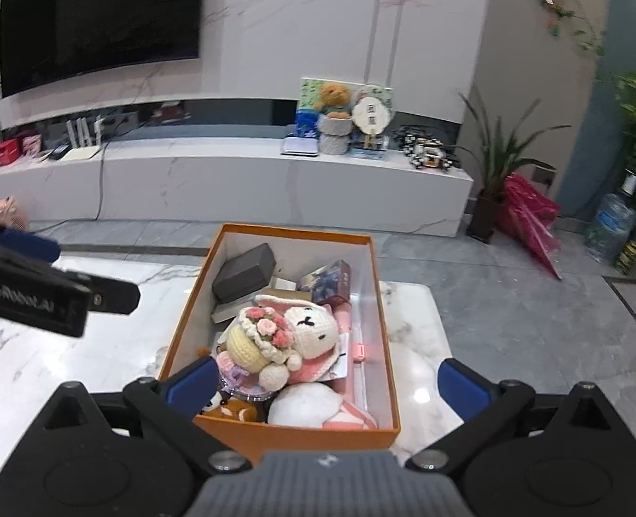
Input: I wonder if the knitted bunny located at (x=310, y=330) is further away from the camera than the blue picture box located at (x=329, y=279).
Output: no
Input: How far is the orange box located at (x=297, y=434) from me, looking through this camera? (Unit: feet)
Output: 0.8
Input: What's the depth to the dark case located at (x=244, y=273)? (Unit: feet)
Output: 1.4
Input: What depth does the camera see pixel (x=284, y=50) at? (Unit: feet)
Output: 4.2
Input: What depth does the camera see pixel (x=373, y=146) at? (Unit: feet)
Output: 4.6
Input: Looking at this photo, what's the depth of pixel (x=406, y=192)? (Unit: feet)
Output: 4.7
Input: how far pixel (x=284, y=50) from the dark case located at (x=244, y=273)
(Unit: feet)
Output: 4.1
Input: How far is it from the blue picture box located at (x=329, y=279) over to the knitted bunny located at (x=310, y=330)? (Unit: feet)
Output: 0.4
